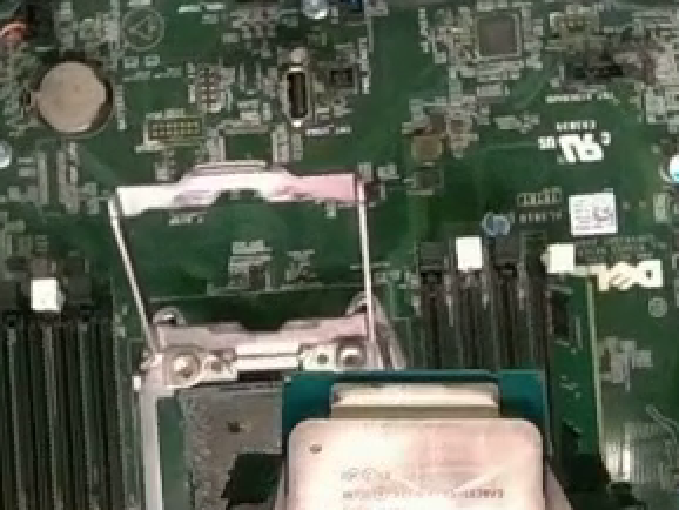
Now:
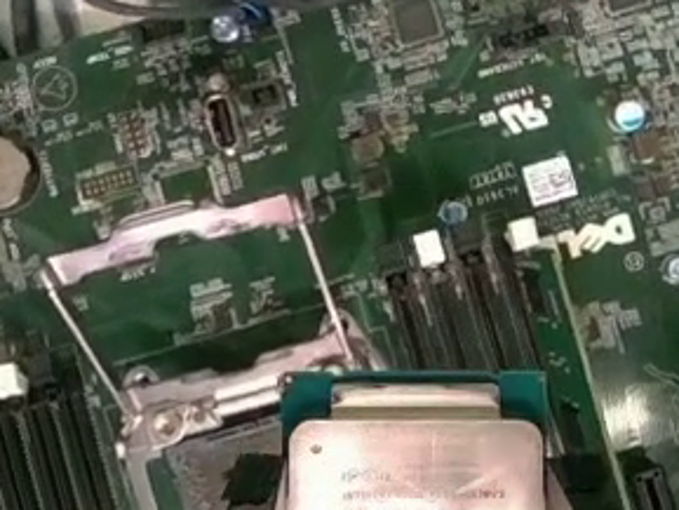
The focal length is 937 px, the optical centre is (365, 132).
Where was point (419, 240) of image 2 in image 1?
[460, 244]
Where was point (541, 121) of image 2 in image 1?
[596, 155]
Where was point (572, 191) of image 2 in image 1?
[612, 228]
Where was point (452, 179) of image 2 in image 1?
[501, 193]
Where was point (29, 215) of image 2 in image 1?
[94, 143]
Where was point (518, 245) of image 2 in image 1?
[552, 268]
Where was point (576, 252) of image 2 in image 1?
[604, 286]
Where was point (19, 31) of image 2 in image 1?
out of view
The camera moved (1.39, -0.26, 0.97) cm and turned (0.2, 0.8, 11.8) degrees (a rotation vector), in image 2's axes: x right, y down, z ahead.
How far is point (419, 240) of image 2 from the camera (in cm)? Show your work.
In image 1: (460, 244)
Lens distortion: small
With the camera's turn undone = (460, 244) rotated by (-0.2, -0.8, -11.8) degrees = (468, 227)
Shift in x = 468 - 419 = 49 px
Pixels from centre = 468 - 365 = 103 px
Depth = (focal length × move right - pixels from centre × move ahead) / shift = (937 × 1.39 - 103 × 0.97) / 49 = (1302.43 - 99.91) / 49 = 1202.52 / 49 = 24.5 cm
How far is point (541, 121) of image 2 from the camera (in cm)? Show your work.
In image 1: (596, 155)
Lens distortion: small
With the camera's turn undone = (596, 155) rotated by (-0.2, -0.8, -11.8) degrees = (582, 112)
Shift in x = 582 - 541 = 41 px
Pixels from centre = 582 - 365 = 217 px
Depth = (focal length × move right - pixels from centre × move ahead) / shift = (937 × 1.39 - 217 × 0.97) / 41 = (1302.43 - 210.49) / 41 = 1091.94 / 41 = 26.6 cm
